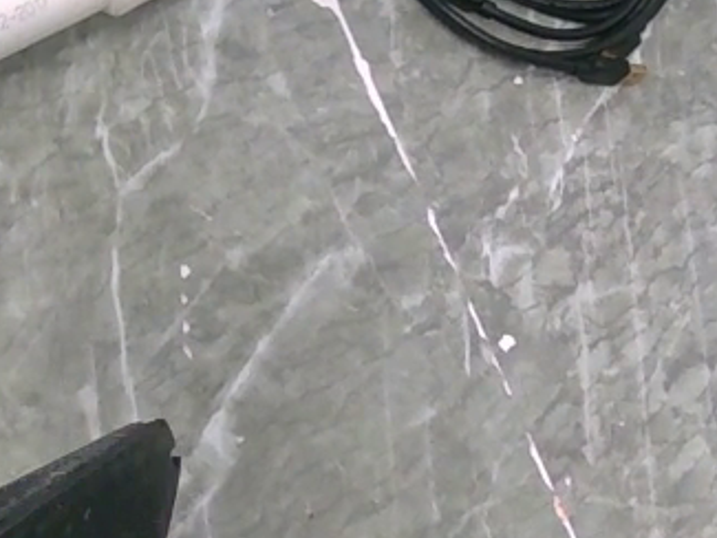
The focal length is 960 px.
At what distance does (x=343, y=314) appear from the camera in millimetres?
365

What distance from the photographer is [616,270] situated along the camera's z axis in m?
0.411

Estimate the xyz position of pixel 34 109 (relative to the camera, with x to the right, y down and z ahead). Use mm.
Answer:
(-111, -55, 354)

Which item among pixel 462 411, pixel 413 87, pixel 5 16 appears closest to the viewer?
pixel 5 16

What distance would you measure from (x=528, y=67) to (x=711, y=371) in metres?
0.160

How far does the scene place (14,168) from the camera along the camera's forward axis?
0.346m

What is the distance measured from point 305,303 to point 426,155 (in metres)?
0.085

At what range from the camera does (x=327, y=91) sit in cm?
39.4

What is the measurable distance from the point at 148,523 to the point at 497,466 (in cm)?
24.0

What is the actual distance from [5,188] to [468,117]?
0.603ft

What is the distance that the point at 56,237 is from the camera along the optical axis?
342 mm

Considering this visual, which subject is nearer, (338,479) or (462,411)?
(338,479)

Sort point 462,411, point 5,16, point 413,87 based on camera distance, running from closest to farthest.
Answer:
point 5,16 → point 462,411 → point 413,87

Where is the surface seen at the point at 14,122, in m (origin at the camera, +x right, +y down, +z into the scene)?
(-0.117, -0.050, 0.351)

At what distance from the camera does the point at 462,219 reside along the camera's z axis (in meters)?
0.395

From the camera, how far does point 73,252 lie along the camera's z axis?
0.342 metres

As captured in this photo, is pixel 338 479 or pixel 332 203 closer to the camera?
pixel 338 479

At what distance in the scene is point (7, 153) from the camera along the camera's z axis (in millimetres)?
347

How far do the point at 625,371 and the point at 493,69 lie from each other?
145 mm

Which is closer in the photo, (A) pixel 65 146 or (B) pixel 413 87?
(A) pixel 65 146

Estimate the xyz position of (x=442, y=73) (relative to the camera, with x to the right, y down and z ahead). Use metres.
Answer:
(0.037, -0.083, 0.414)

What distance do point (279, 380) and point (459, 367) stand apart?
0.237ft

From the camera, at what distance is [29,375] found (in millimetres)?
325
